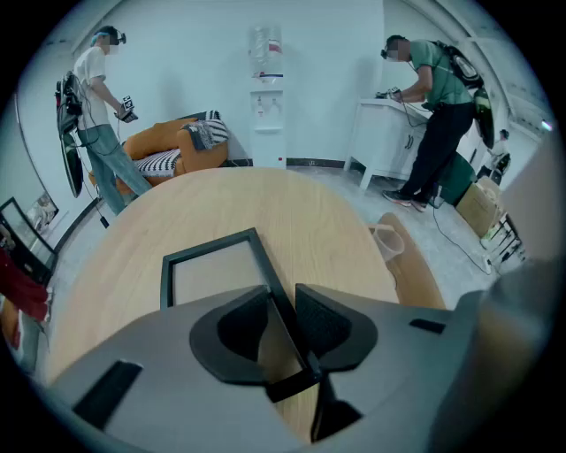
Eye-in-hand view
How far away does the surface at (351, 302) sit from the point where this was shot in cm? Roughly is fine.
7 centimeters
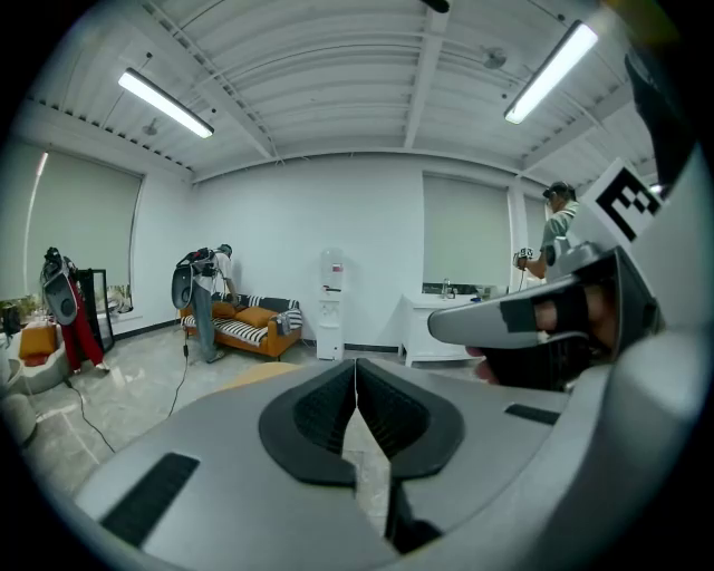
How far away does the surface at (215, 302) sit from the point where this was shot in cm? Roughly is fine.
200 centimeters
